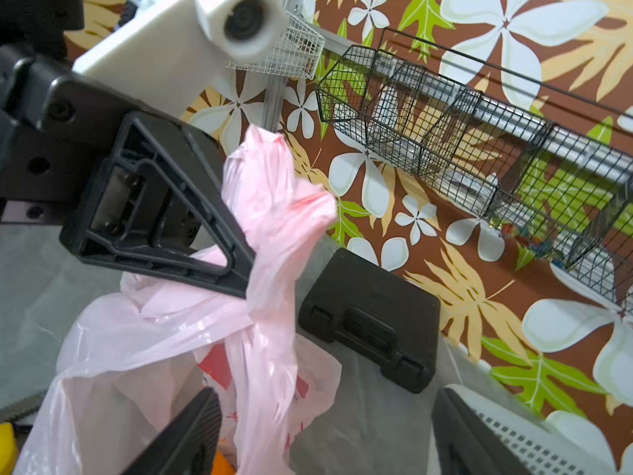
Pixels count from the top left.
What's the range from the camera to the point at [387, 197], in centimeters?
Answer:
67 cm.
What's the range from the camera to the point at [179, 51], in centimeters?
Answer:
13 cm.
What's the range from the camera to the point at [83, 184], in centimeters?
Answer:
13 cm.
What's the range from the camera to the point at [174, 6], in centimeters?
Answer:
12 cm.
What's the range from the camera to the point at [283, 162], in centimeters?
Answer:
13 cm.
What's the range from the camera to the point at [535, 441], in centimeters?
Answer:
38 cm.
